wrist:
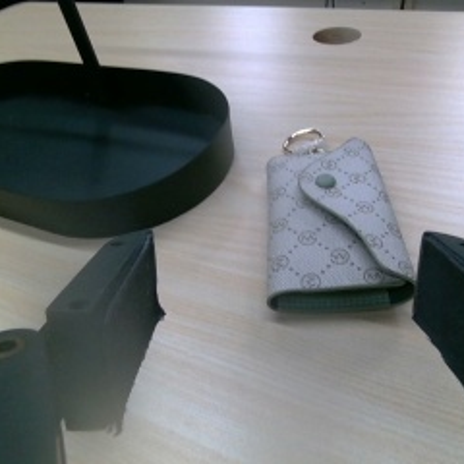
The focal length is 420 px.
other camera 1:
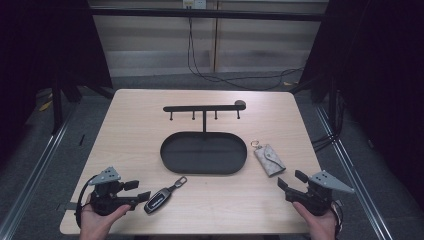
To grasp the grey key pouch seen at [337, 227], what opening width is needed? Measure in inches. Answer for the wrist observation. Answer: 2.5 inches
